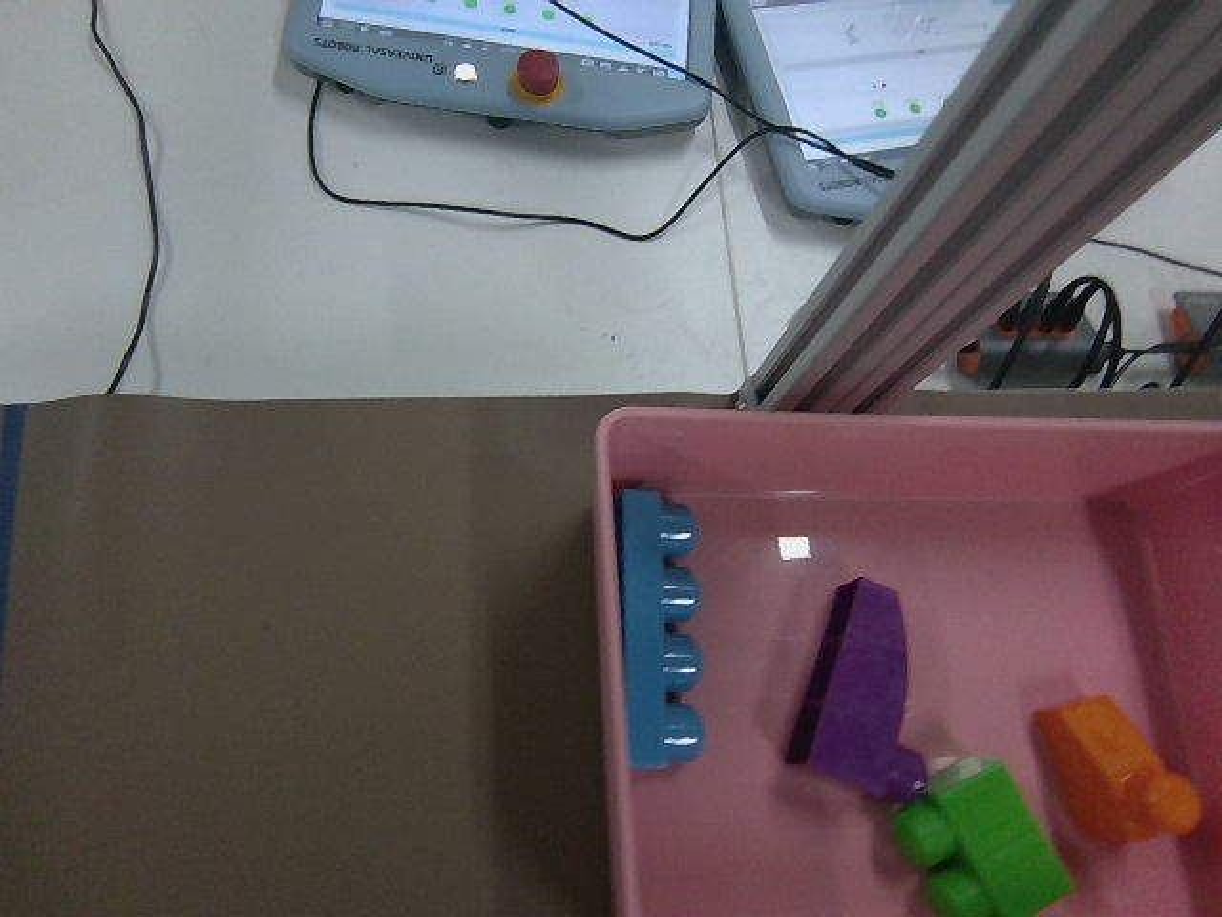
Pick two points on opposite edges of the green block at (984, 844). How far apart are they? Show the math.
True span ≈ 5.4 cm
Opposite edges: (932, 875), (1032, 816)
Apparent span = √((1032 − 932)² + (875 − 816)²) = 116 px
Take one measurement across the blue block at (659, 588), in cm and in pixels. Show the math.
True span ≈ 12.6 cm
Opposite edges: (655, 492), (668, 765)
Apparent span = √((668 − 655)² + (765 − 492)²) = 273 px
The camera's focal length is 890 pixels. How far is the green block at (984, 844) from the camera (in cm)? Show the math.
Distance = focal length × true span / apparent span = 890 × 5.4 / 116 = 41.4 cm
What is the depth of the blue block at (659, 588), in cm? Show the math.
Distance = focal length × true span / apparent span = 890 × 12.6 / 273 = 41.1 cm
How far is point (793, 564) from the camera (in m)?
0.46
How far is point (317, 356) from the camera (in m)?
0.58
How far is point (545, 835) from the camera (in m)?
0.41
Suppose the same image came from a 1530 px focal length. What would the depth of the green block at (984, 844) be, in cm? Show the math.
Distance = focal length × true span / apparent span = 1530 × 5.4 / 116 = 71.2 cm
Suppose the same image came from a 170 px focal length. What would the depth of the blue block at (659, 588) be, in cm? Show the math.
Distance = focal length × true span / apparent span = 170 × 12.6 / 273 = 7.8 cm
